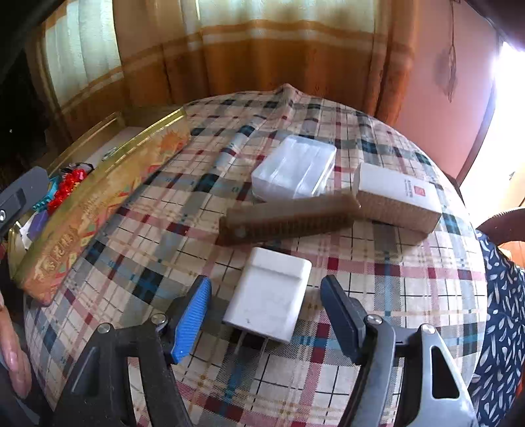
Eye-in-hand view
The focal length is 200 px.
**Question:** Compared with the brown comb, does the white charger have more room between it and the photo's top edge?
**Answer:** yes

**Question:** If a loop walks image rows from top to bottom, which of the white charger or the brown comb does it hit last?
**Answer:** the white charger

